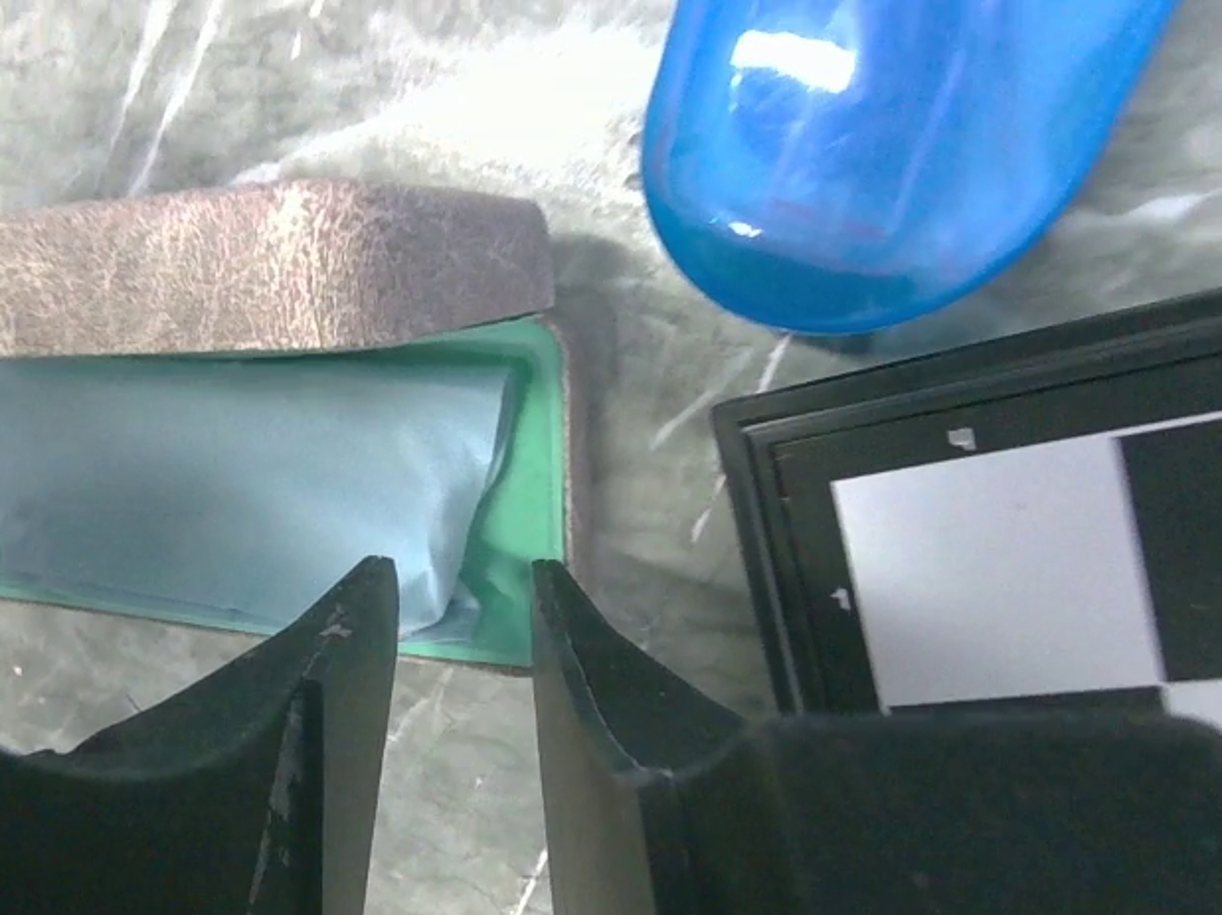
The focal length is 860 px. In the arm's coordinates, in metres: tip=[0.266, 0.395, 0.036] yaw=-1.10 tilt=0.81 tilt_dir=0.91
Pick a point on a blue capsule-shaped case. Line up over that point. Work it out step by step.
Blue capsule-shaped case: at (882, 159)
Spot straight below the gripper: (499, 551)
Error right in the picture ≈ 0.064 m
Error up in the picture ≈ 0.063 m
Picture right, in the arm's axes = (cos(yaw), sin(yaw)) = (cos(-1.10), sin(-1.10)) = (0.454, -0.891)
Picture up, in the arm's axes = (-sin(yaw), cos(yaw)) = (0.891, 0.454)
Move = error right * picture right + error up * picture up = 0.064 * (0.454, -0.891) + 0.063 * (0.891, 0.454) = (0.085, -0.028) m
New position = tip + move = (0.266, 0.395) + (0.085, -0.028) = (0.351, 0.367) m
Distance to move = sqrt(0.085^2 + (-0.028)^2) = 0.089 m
Already lined up (within 0.02 m)? 0.089 >= 0.02, so no
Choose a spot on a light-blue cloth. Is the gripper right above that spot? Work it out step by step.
Light-blue cloth: at (230, 483)
Spot straight below the gripper: (499, 551)
Error right in the picture ≈ -0.059 m
Error up in the picture ≈ 0.011 m
Picture right, in the arm's axes = (cos(yaw), sin(yaw)) = (cos(-1.10), sin(-1.10)) = (0.454, -0.891)
Picture up, in the arm's axes = (-sin(yaw), cos(yaw)) = (0.891, 0.454)
Move = error right * picture right + error up * picture up = -0.059 * (0.454, -0.891) + 0.011 * (0.891, 0.454) = (-0.017, 0.058) m
New position = tip + move = (0.266, 0.395) + (-0.017, 0.058) = (0.249, 0.453) m
Distance to move = sqrt((-0.017)^2 + 0.058^2) = 0.060 m
Lined up (within 0.02 m)? 0.060 >= 0.02, so no
